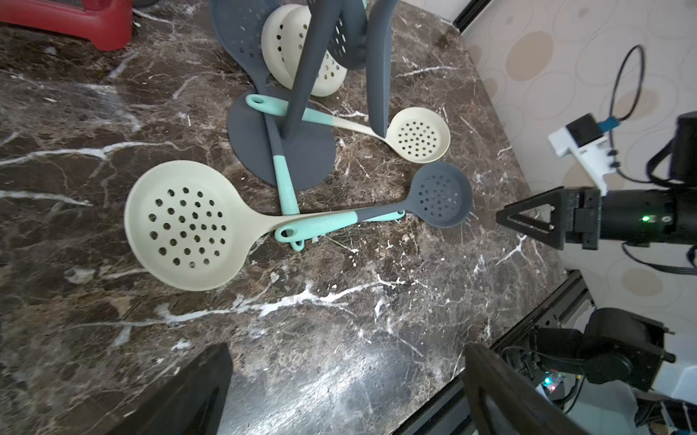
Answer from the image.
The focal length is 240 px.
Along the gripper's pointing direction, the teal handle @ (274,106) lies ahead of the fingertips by 25 centimeters.
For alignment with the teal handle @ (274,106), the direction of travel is left.
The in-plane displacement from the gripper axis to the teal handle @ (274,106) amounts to 8 centimeters to the left and 7 centimeters up.
